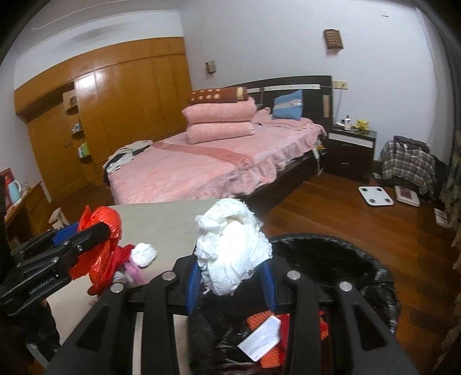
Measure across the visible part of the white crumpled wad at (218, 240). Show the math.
Physical size ~ 4.9 cm
Edges: (197, 215), (250, 277)
Size in the image = sqrt((250 - 197)**2 + (277 - 215)**2) = 82 px
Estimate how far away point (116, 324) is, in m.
0.042
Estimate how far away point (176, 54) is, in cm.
266.7
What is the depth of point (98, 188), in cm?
251.8
